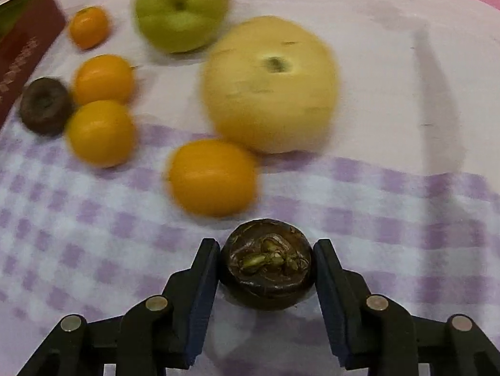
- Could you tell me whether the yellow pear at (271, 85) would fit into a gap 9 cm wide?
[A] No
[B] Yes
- B
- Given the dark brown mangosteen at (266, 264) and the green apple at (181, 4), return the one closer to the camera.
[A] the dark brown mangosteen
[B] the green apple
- A
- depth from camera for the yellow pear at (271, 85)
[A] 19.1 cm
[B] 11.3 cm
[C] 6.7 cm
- B
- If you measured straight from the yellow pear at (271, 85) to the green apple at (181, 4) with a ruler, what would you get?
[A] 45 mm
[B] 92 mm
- B
